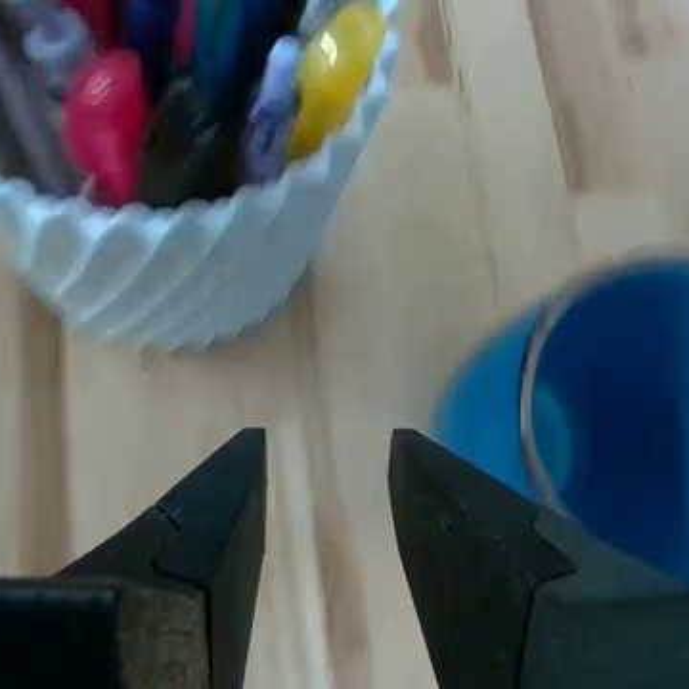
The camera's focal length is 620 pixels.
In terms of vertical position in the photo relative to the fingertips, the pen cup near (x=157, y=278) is further up.
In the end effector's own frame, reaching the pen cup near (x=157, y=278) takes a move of 1.6 in left, 0.8 in up and 2.0 in forward.
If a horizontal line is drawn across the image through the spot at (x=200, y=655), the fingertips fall above it.
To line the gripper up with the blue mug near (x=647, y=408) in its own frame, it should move 4.5 in right and 1.3 in down.
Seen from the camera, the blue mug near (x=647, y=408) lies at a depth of 8.1 in.
